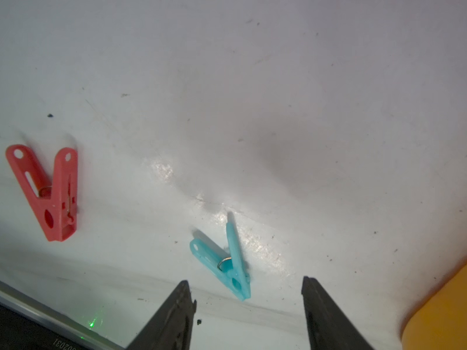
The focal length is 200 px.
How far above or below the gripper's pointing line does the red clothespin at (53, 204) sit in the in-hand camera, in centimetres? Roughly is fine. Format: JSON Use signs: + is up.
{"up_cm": 2}
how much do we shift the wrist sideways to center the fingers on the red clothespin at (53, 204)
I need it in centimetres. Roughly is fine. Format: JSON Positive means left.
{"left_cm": 11}
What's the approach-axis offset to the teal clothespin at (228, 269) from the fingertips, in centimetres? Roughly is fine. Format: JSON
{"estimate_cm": 3}
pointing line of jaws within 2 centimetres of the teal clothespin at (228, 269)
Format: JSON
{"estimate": false}
